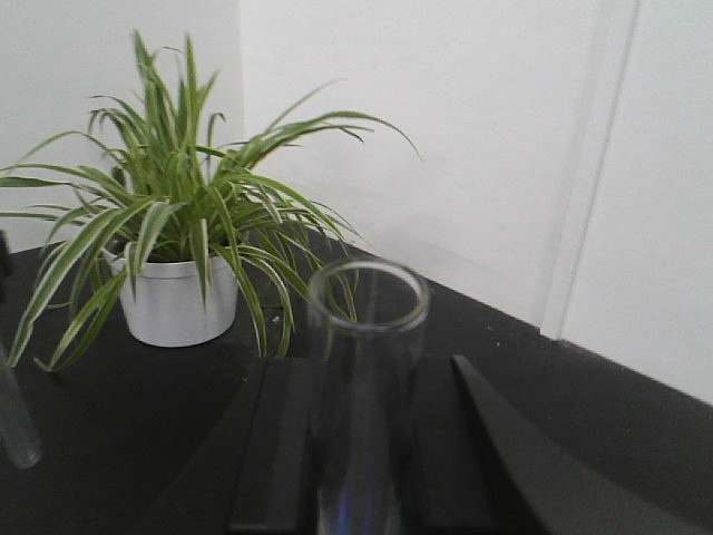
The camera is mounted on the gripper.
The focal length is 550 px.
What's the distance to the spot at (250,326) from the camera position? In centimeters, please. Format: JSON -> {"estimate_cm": 75.4}
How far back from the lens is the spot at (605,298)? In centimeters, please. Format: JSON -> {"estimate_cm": 72.5}
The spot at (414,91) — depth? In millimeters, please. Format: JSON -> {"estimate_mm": 842}
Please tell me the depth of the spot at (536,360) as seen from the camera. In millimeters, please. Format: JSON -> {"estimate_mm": 726}
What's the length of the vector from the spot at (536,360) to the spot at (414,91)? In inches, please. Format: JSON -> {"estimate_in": 16.9}
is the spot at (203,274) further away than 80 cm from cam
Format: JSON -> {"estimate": false}
